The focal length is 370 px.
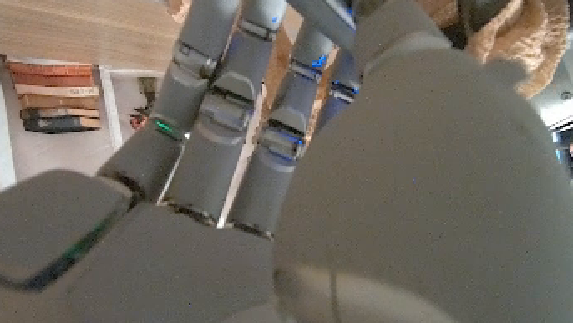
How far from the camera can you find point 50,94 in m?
0.582

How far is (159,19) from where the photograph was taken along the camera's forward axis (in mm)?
502

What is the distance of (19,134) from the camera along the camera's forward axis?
1.777ft

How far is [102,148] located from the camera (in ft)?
2.092

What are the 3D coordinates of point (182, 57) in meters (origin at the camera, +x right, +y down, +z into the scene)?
(-0.032, -0.030, 0.113)

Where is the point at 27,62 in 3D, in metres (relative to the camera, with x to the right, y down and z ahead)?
(-0.404, -0.143, 0.565)

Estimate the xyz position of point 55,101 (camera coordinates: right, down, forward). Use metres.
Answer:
(-0.372, -0.090, 0.587)

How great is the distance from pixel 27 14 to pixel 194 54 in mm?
451

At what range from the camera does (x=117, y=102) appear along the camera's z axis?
667 millimetres

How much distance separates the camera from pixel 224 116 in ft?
0.368

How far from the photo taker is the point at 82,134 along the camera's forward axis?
615 mm

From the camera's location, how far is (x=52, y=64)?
59.1 cm

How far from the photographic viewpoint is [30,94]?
56.1 centimetres
